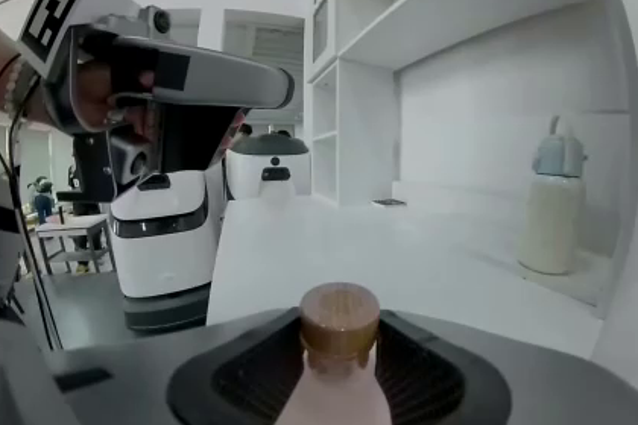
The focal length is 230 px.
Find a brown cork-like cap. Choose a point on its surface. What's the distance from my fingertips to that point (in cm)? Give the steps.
Where the fingertips would meet: pixel (329, 310), depth ≈ 10.7 cm
Brown cork-like cap: pixel (337, 313), depth ≈ 9.2 cm
Ahead = object depth − fingertip depth = 9.2 − 10.7 = -1.5 cm
Right of the fingertips ≈ 0.5 cm
Down from the fingertips ≈ -0.6 cm
Distance = √(ahead² + right² + down²) = √((-1.5)² + 0.5² + (-0.6)²) = 1.7 cm
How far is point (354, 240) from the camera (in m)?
0.46
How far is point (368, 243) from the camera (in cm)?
43.8
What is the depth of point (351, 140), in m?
0.77
